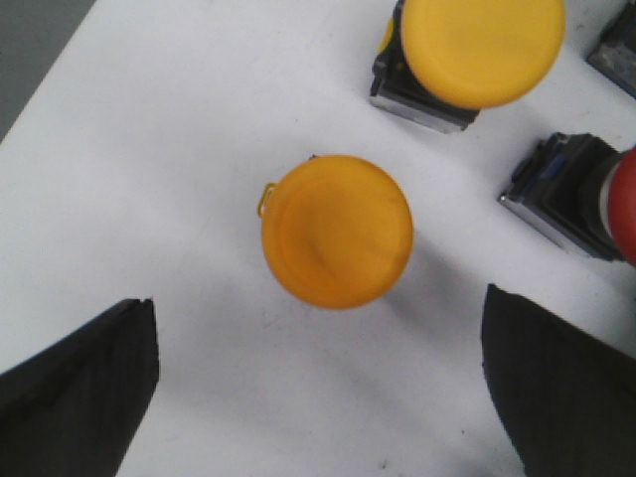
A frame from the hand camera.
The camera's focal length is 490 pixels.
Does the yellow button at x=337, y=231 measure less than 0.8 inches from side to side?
No.
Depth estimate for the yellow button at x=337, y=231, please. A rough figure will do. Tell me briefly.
Roughly 5 inches from the viewpoint.
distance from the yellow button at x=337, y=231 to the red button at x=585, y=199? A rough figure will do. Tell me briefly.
Best guess: 3 inches.
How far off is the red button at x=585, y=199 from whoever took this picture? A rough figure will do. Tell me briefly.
Roughly 6 inches.
